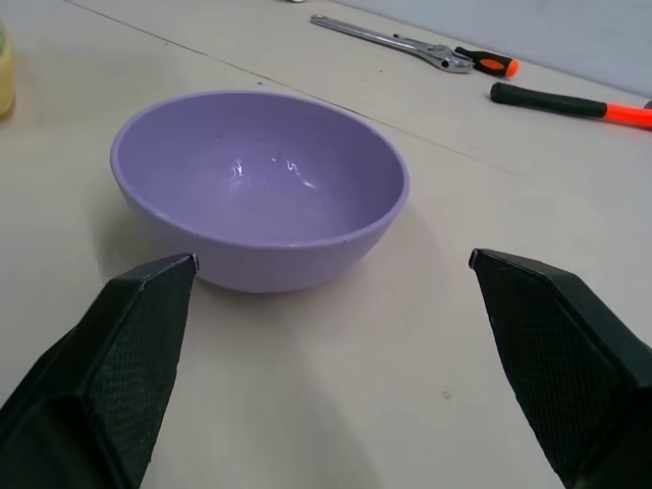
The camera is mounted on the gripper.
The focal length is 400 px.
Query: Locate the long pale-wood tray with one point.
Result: no long pale-wood tray in this image
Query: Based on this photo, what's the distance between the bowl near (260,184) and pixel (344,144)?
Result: approx. 5.4cm
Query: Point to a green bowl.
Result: not found
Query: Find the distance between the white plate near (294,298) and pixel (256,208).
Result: can't see any white plate
